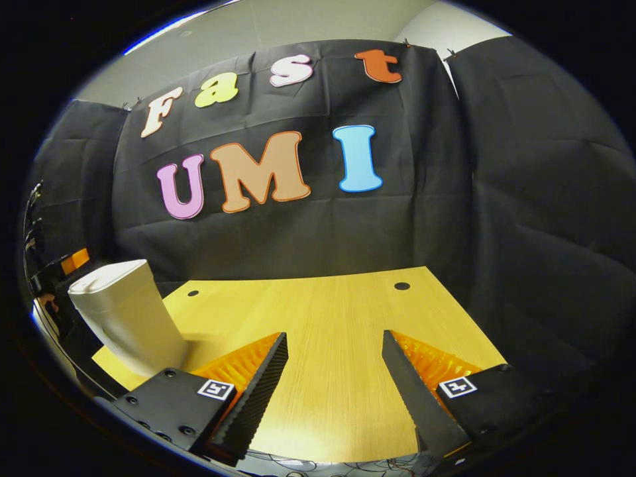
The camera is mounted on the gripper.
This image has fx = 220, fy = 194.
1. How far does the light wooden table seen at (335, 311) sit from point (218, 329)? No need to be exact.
roughly 0.37 m
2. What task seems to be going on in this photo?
The open gripper is held in front of an empty-looking table, but no clear task is under way.
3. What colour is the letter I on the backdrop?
Light blue
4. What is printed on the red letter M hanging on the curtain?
The M is brown, with nothing visibly printed on it.
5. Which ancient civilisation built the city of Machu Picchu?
The Inca
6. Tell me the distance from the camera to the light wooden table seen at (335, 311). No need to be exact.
Looks like 0.63 m.
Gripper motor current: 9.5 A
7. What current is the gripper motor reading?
The gripper motor current reads 9.5 A.
